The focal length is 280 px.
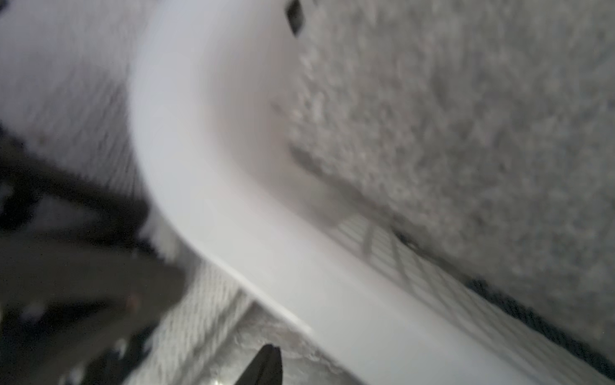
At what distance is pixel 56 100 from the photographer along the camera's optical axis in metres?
0.167

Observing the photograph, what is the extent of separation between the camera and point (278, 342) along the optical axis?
0.137 m

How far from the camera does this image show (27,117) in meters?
0.166

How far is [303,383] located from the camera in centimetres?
13.2

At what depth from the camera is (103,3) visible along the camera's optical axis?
17.9 centimetres

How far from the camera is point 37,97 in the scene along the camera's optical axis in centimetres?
16.8

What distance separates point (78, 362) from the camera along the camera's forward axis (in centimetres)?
7.9

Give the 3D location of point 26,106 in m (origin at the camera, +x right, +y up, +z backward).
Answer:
(-0.147, 0.042, -0.168)

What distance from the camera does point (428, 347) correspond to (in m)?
0.056

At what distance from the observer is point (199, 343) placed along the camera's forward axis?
13.8 centimetres

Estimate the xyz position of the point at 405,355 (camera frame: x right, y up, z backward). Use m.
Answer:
(0.021, -0.032, -0.057)

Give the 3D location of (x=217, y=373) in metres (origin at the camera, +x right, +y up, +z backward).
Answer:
(-0.043, -0.082, -0.137)
